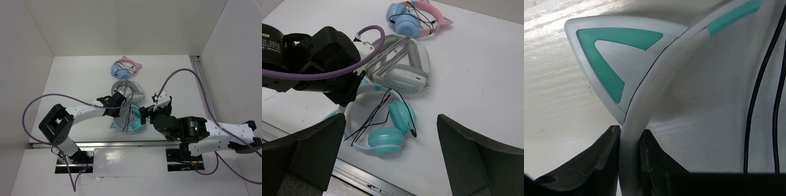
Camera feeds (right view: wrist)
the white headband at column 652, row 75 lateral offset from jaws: right by 0.012 meters
